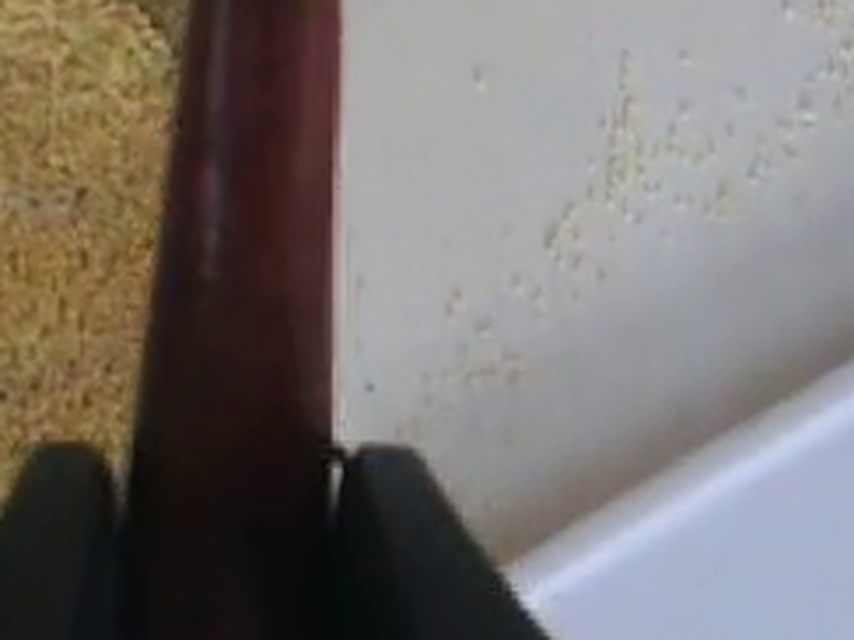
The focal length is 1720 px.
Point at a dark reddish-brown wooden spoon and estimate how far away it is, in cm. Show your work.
Pixel: (232, 400)
Edge pixels: (173, 144), (334, 154)
Span in pixels = √((334 - 173)² + (154 - 144)²) = 161 px
Physical span ≈ 1.1 cm
Distance from the camera = focal length · physical span / span in pixels = 1720 · 1.1 / 161 = 11.8 cm
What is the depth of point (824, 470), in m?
0.353
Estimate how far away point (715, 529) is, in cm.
34.4
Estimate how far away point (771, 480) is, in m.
0.347
